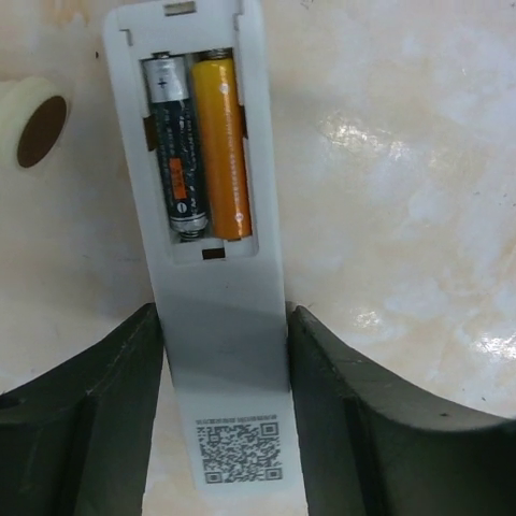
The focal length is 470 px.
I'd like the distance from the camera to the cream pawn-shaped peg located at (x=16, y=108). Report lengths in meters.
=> 0.106 meters
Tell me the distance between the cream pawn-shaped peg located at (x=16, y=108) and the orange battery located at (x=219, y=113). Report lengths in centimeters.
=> 4.7 centimeters
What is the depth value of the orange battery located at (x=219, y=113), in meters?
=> 0.107 meters
